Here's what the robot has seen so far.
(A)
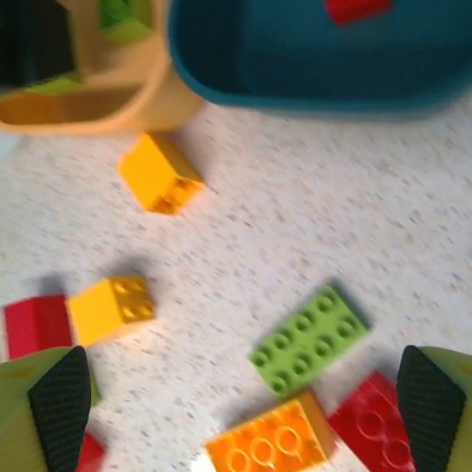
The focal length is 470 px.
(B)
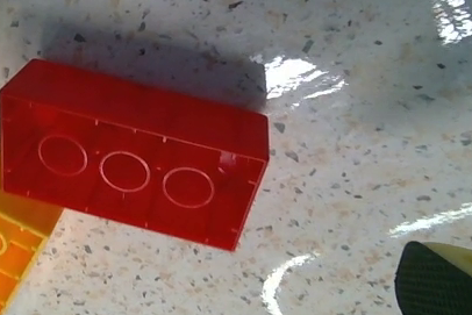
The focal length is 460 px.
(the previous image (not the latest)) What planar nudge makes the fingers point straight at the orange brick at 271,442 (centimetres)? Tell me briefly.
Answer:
1.6 centimetres to the right and 14.7 centimetres down.
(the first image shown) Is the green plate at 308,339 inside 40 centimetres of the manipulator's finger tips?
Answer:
Yes.
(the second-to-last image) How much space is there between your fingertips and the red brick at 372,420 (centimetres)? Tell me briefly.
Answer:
The fingertips are 15.8 centimetres from the red brick at 372,420.
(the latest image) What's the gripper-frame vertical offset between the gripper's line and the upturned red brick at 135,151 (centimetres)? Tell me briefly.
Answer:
1.2 centimetres up in the tool frame.
